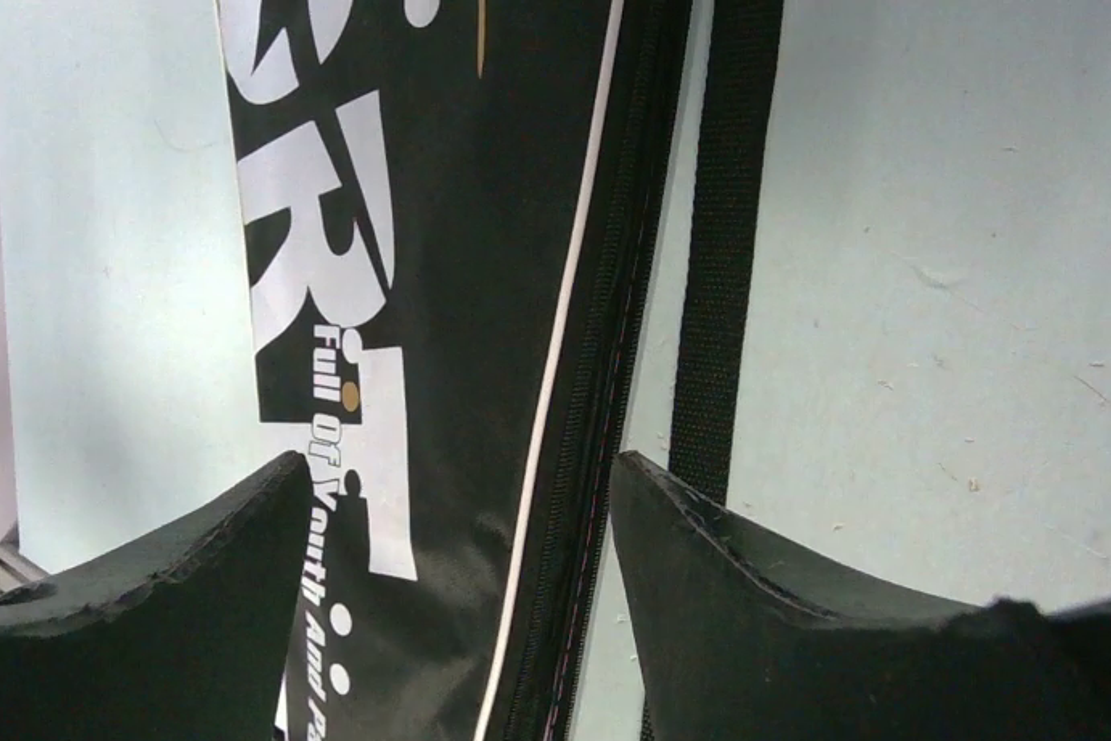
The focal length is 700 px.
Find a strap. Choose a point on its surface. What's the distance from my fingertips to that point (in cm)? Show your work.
Where the fingertips would meet: at (459, 470), depth ~ 14.9 cm
Strap: at (719, 314), depth ~ 20.4 cm
Forward = object depth - fingertip depth = 20.4 - 14.9 = 5.5 cm
Right of the fingertips ~ 7.7 cm
Down from the fingertips ~ -3.9 cm
Total distance = sqrt(forward**2 + right**2 + down**2) = sqrt(5.5**2 + 7.7**2 + (-3.9)**2) = 10.2 cm
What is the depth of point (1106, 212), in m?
0.15
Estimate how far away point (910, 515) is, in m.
0.18
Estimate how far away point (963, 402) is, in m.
0.17
